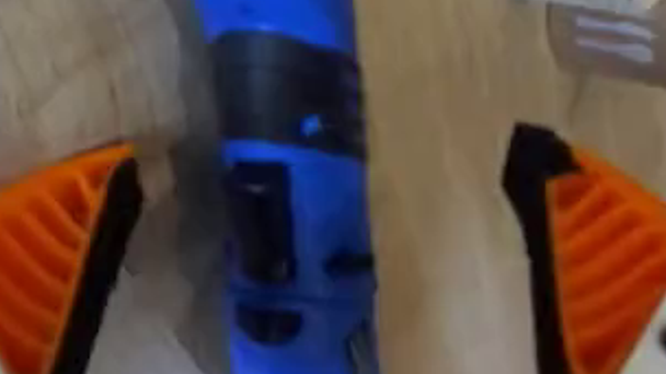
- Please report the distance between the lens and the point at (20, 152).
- Its depth is about 7.2 inches.
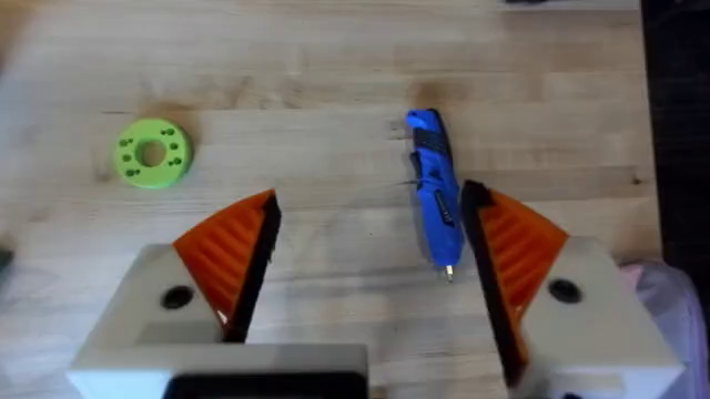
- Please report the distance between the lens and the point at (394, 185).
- Its depth is about 22.1 inches.
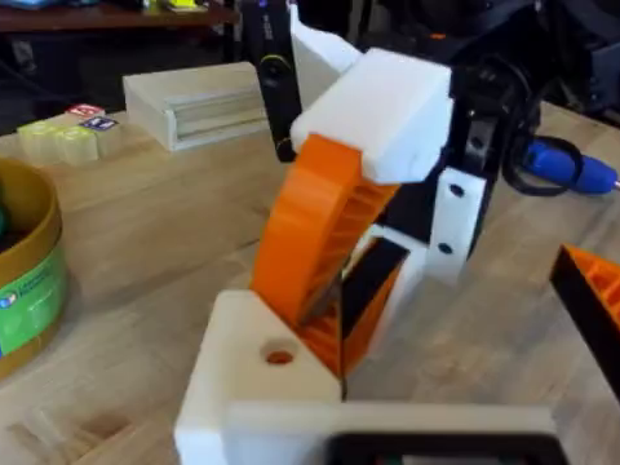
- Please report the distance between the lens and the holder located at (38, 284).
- Its depth is about 11.8 inches.
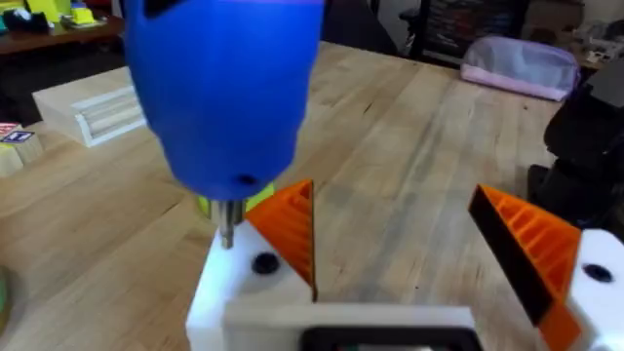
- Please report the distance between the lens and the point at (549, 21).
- Its depth is about 68.0 inches.
